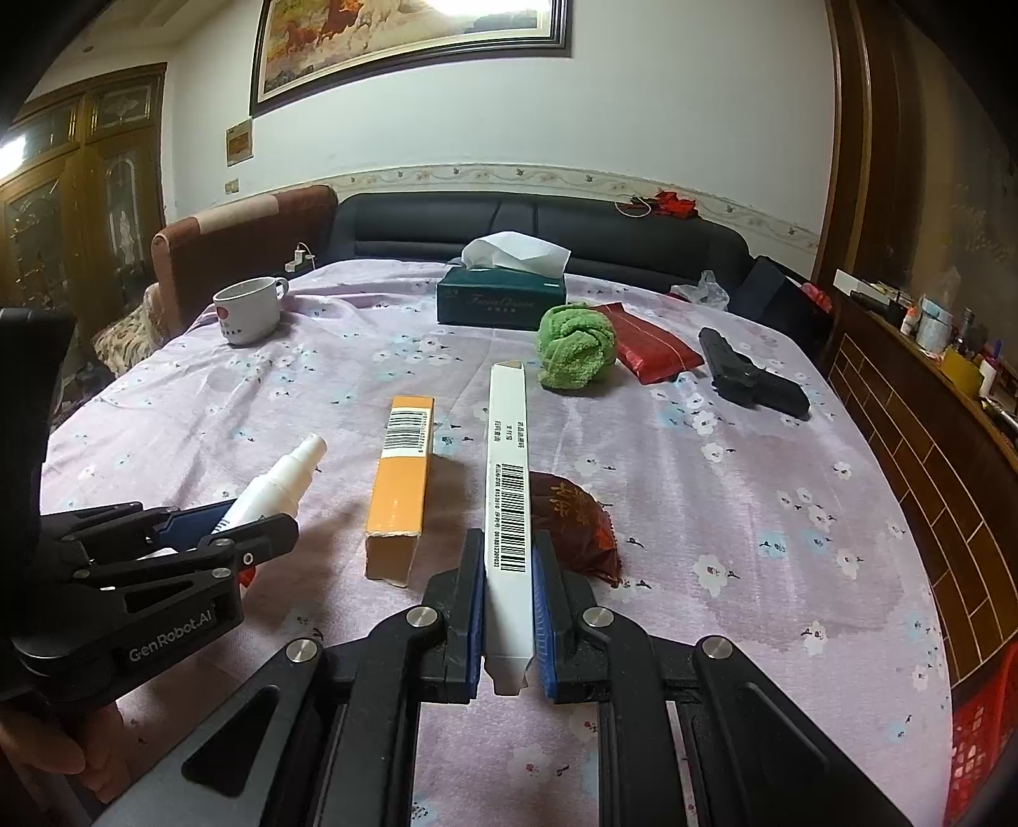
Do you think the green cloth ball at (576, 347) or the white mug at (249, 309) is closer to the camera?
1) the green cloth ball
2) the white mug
1)
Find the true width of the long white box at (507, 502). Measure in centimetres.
1.4cm
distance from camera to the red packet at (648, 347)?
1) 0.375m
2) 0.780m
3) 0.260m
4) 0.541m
1)
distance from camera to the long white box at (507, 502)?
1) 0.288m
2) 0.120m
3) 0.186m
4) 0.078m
2)
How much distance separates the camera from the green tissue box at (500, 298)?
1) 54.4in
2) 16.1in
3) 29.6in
2)
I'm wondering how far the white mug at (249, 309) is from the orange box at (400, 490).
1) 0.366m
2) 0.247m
1)
